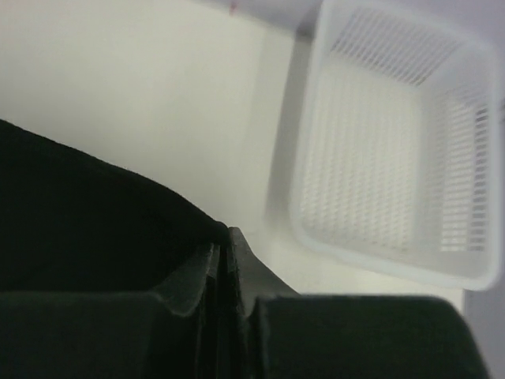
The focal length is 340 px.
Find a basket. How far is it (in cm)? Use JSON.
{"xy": [393, 142], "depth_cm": 51.9}
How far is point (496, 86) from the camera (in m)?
0.478
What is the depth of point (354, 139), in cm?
50.6
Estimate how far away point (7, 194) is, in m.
0.348
